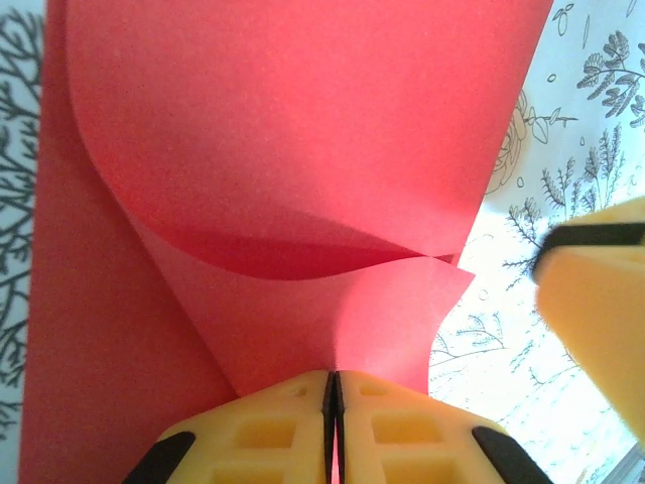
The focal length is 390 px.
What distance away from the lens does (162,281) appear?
6.2cm

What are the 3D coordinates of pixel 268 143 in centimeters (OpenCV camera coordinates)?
(-1.0, -1.6, 6.5)

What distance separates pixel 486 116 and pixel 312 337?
68 mm

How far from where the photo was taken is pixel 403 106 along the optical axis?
8.0cm

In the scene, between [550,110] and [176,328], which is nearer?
[176,328]

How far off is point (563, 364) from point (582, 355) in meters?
0.15

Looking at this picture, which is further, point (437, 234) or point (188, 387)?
point (437, 234)

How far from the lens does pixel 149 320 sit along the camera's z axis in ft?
0.20

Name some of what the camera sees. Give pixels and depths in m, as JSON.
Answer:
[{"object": "paper", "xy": [302, 131], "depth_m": 0.068}, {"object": "tabletop", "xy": [595, 101], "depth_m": 0.131}]

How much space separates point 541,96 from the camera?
110mm

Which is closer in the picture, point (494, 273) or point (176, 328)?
point (176, 328)

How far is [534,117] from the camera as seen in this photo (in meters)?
0.11

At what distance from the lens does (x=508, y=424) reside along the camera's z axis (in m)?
0.18

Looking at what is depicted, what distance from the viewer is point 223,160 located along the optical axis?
62 mm

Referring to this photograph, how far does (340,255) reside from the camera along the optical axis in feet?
0.27

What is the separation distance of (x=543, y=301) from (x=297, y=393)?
0.189 feet

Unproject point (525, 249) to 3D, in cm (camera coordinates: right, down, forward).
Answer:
(6.8, 0.2, 13.4)

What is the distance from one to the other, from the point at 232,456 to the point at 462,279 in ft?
0.26
